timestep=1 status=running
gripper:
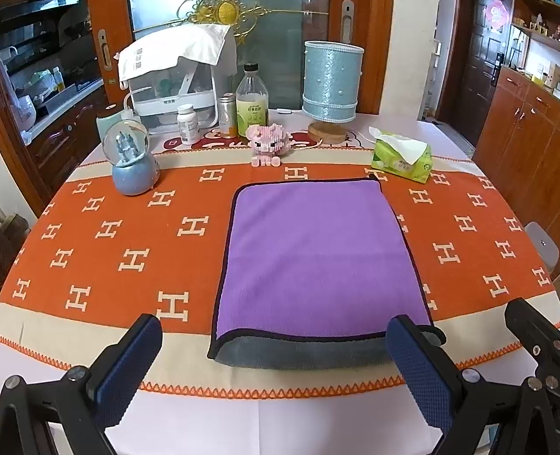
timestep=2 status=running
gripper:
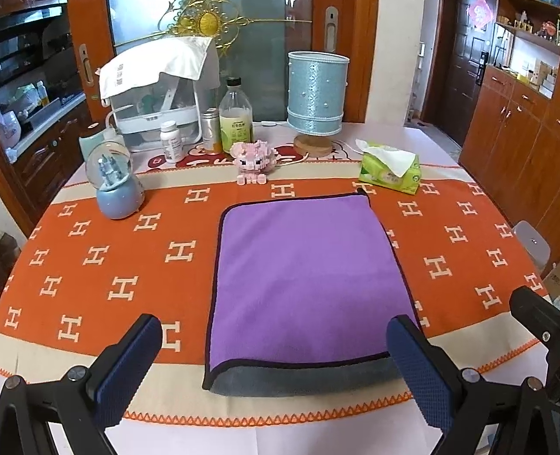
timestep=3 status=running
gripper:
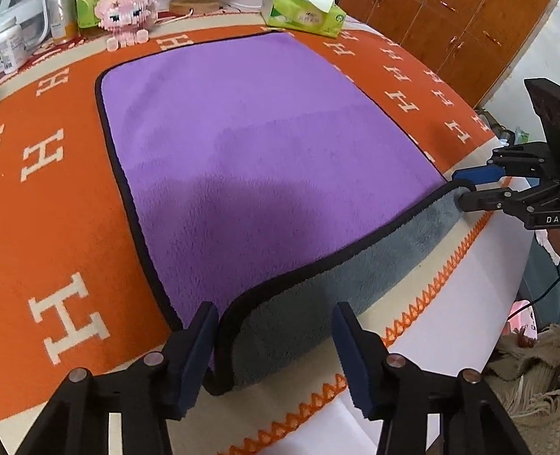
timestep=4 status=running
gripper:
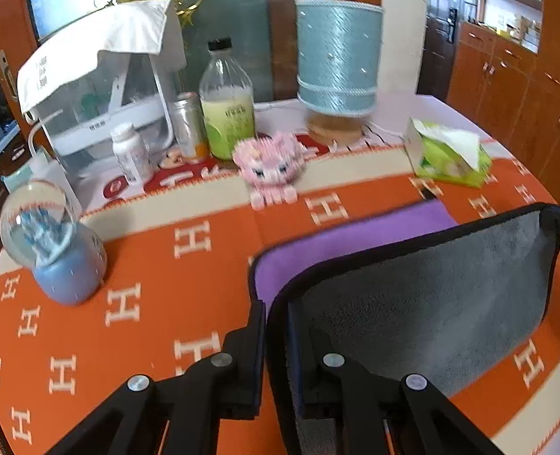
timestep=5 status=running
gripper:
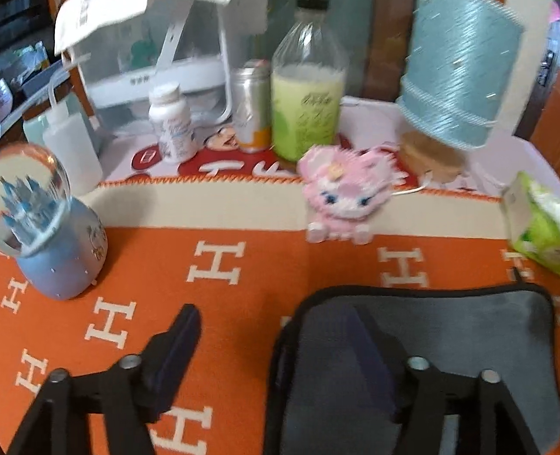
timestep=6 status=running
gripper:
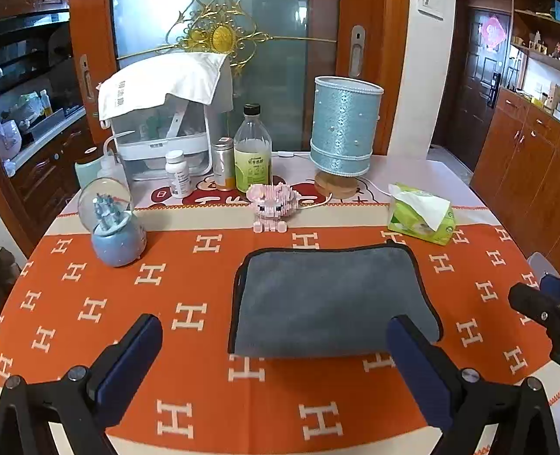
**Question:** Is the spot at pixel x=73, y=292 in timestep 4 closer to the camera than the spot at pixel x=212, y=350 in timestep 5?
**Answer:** Nope

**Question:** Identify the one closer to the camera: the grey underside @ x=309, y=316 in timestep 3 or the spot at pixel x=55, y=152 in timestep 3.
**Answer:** The grey underside @ x=309, y=316 in timestep 3

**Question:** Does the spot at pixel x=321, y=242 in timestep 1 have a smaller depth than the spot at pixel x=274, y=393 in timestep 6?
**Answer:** Nope

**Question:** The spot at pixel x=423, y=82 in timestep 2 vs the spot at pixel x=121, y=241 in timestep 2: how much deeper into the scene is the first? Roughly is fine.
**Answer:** 2160 mm

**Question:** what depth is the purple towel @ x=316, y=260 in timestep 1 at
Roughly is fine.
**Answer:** 383 mm

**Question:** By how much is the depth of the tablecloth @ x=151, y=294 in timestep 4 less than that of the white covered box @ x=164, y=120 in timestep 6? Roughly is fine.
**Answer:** 284 mm

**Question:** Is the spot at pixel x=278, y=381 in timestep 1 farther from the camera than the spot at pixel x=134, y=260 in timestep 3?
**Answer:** Yep

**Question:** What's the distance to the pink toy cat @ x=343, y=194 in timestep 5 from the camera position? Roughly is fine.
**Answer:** 211 mm

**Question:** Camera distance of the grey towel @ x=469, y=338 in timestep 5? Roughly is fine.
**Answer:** 171 mm

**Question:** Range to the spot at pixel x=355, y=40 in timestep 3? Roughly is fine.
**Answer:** 437 mm

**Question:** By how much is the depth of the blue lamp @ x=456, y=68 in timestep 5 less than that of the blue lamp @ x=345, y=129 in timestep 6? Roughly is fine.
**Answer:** 273 mm

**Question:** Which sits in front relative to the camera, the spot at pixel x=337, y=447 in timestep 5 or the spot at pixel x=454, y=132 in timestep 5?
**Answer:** The spot at pixel x=337, y=447 in timestep 5

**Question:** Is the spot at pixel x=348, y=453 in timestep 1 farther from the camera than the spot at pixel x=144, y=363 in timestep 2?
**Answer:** Yep

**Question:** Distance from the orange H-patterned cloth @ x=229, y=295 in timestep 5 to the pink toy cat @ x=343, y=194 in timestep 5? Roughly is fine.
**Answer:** 123 mm

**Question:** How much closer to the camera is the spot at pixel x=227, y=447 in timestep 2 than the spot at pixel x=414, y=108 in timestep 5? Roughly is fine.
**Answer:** 45 mm

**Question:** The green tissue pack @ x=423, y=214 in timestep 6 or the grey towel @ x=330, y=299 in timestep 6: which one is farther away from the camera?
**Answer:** The green tissue pack

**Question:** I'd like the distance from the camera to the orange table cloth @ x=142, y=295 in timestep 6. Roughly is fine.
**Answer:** 373 mm

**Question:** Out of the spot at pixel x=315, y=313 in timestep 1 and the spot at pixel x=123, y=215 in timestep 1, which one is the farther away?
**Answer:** The spot at pixel x=123, y=215 in timestep 1

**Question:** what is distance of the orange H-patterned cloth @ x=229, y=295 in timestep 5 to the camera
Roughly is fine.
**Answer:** 214 mm

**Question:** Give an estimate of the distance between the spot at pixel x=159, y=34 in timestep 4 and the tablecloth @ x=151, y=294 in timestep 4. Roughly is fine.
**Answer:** 366 mm

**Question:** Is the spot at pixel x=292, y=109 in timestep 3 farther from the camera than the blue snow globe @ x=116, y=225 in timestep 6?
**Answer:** Nope

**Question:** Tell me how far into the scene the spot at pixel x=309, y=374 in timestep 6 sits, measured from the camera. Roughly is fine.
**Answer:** 295 mm

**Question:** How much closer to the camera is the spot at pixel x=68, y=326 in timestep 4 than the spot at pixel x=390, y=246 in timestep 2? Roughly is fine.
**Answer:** 195 mm

